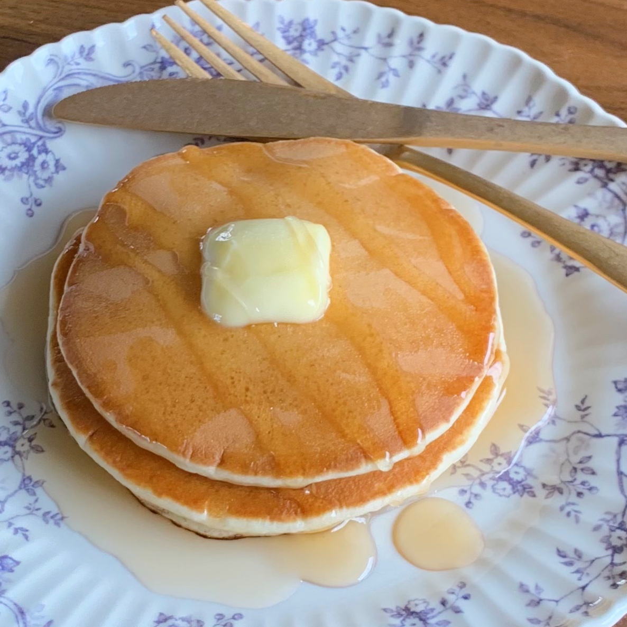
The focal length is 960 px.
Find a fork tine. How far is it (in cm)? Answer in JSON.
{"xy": [204, 51], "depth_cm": 32.3}
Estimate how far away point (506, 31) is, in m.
0.364
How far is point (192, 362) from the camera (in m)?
0.243
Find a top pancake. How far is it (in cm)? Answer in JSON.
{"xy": [280, 371], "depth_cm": 24.2}
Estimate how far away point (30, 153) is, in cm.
30.2
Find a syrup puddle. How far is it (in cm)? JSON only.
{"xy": [437, 535], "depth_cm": 25.1}
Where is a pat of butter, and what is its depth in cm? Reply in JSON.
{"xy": [266, 272], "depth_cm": 24.2}
